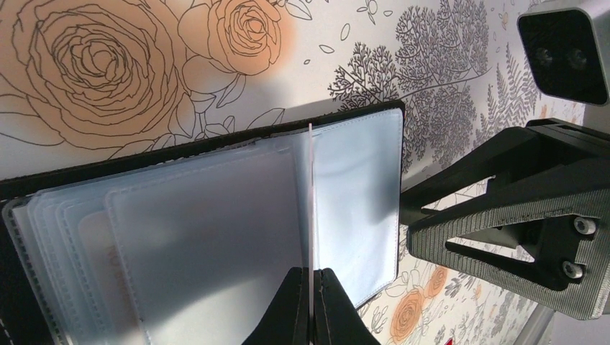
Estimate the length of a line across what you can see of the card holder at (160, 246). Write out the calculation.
True span ≈ 13.4 cm
Opposite edges: (35, 294), (398, 196)
Apparent span = √((398 - 35)² + (294 - 196)²) = 376 px
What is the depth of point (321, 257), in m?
0.125
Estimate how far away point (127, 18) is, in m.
0.076
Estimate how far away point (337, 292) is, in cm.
7.4
